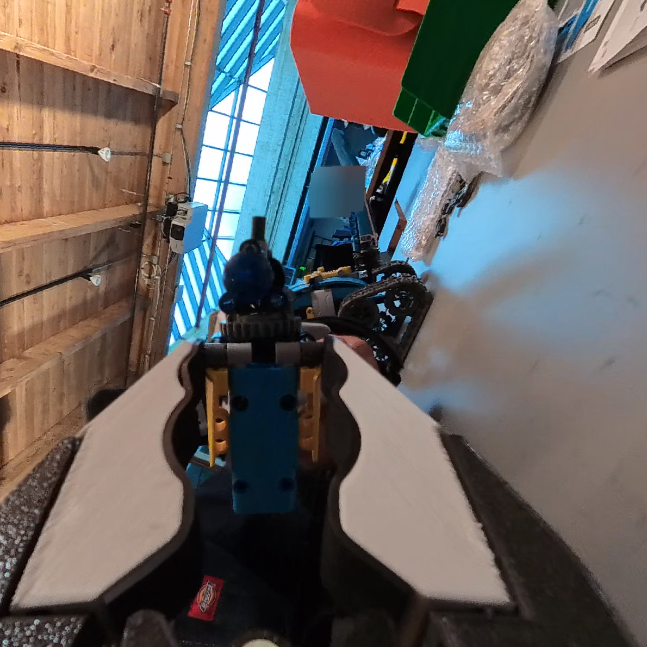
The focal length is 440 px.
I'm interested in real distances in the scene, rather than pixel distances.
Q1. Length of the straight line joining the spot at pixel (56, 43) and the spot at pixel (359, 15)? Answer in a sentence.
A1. The straight-line distance between the spot at pixel (56, 43) and the spot at pixel (359, 15) is 400.4 cm.

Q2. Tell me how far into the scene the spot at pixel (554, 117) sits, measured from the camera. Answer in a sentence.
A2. The camera is separated from the spot at pixel (554, 117) by 32.7 cm.

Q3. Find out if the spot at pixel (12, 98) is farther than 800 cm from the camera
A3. No

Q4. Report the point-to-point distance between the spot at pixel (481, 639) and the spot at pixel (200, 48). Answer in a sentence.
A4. Going straight from the spot at pixel (481, 639) to the spot at pixel (200, 48) covers 596.1 cm.

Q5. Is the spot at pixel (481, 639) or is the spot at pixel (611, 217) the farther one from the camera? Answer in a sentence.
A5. Depth comparison of the spot at pixel (481, 639) and the spot at pixel (611, 217): the farther is the spot at pixel (611, 217).

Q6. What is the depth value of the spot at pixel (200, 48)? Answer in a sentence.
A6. The spot at pixel (200, 48) lies at roughly 505.9 cm from the camera.

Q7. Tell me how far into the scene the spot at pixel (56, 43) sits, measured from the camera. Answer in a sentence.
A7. The spot at pixel (56, 43) lies at roughly 351.9 cm from the camera.

